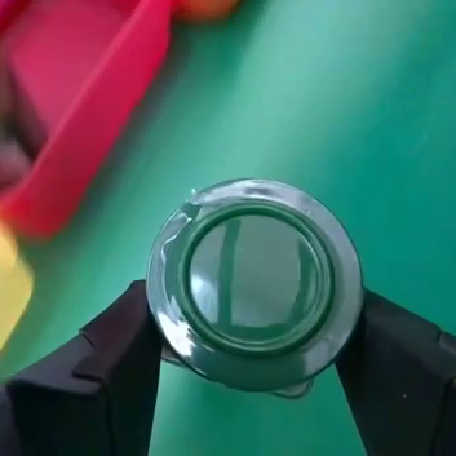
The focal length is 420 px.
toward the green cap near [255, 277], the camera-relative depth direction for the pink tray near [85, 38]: closer
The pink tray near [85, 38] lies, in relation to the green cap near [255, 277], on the left side of it in the image.
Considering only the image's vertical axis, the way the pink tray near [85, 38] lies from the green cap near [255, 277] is up.
